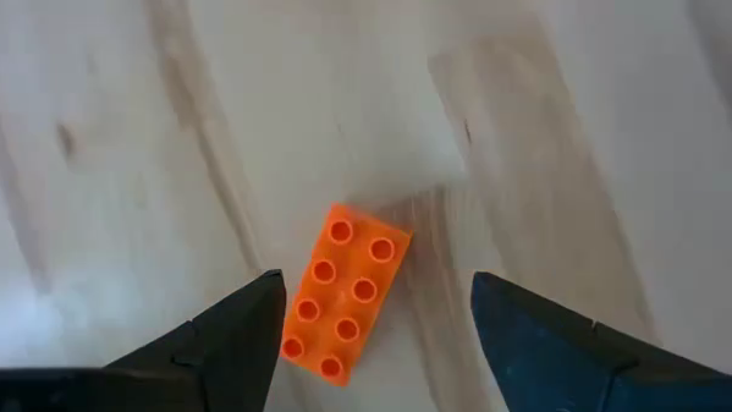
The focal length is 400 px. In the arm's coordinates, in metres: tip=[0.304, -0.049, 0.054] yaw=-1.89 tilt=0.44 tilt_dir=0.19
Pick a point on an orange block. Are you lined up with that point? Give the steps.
Orange block: at (344, 295)
Where the gripper would land: (393, 275)
Error right in the picture ≈ -0.018 m
Error up in the picture ≈ -0.008 m
Picture right, in the arm's axes = (cos(yaw), sin(yaw)) = (cos(-1.89), sin(-1.89)) = (-0.314, -0.949)
Picture up, in the arm's axes = (-sin(yaw), cos(yaw)) = (0.949, -0.314)
Move = error right * picture right + error up * picture up = -0.018 * (-0.314, -0.949) + (-0.008) * (0.949, -0.314) = (-0.002, 0.020) m
New position = tip + move = (0.304, -0.049) + (-0.002, 0.020) = (0.302, -0.029) m
Distance to move = sqrt((-0.002)^2 + 0.020^2) = 0.02010 m
Lined up (within 0.02 m)? 0.02010 >= 0.02, so no
